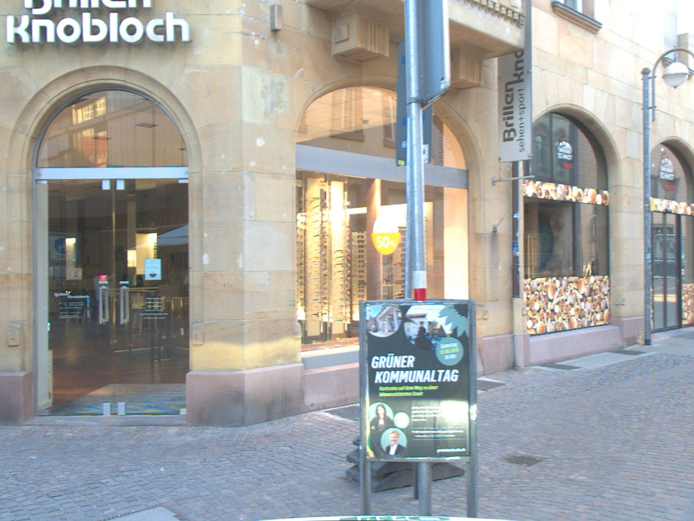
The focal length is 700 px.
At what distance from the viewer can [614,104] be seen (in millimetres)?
11825

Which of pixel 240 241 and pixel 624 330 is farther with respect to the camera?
pixel 624 330

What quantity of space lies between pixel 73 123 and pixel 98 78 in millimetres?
2367

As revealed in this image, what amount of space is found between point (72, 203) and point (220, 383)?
18862 millimetres

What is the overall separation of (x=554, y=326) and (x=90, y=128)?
7146 mm

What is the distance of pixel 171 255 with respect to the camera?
21.5 metres

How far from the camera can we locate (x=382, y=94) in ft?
28.4

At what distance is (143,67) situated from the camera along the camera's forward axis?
649 cm

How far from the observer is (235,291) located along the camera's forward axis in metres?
6.49

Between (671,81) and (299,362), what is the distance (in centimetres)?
874

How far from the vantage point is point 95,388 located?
836 cm

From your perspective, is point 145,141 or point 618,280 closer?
point 145,141

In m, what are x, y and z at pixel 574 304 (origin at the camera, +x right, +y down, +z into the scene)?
(3.66, 0.68, 11.25)

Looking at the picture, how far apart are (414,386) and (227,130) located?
3.33 metres

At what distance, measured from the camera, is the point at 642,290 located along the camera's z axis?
492 inches

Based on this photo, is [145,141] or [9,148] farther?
[145,141]

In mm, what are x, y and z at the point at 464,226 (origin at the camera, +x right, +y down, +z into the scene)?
(1586, -430, 9403)

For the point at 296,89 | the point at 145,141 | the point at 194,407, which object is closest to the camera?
the point at 194,407

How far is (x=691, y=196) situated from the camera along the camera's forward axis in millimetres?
15071

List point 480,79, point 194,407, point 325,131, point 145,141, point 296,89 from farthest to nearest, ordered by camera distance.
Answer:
point 325,131, point 145,141, point 480,79, point 296,89, point 194,407

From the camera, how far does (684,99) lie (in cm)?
1395

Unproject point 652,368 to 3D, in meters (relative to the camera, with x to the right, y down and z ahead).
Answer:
(4.25, 1.43, 9.68)

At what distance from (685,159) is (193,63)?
12.2m
